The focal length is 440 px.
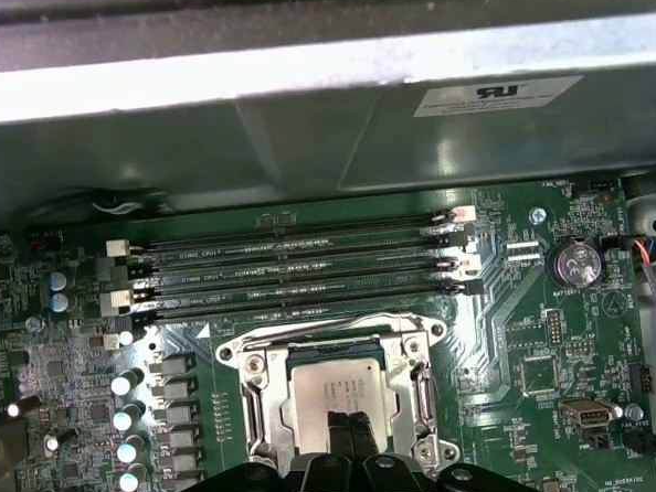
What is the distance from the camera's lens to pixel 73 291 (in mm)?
189

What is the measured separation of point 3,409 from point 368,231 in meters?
0.18

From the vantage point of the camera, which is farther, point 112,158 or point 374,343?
point 374,343

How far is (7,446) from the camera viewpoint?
173 millimetres

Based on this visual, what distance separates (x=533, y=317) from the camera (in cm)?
19.9

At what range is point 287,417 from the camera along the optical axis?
18.5cm

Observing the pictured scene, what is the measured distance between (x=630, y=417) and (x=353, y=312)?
0.14m

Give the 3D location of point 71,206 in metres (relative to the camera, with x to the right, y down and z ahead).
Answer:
(-0.091, -0.014, 0.153)

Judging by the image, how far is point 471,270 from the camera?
19.2cm

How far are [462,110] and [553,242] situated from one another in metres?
0.13

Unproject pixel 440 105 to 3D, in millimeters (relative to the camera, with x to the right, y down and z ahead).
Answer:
(24, -30, 93)

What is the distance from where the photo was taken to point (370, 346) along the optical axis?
0.19 metres

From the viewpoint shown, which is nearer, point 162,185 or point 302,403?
point 162,185

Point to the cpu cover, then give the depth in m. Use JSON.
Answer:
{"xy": [257, 402], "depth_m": 0.186}

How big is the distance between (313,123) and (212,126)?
0.02 m

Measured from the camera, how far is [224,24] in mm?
47

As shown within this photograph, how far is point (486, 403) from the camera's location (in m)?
0.20

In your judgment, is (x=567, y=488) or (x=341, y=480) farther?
(x=567, y=488)
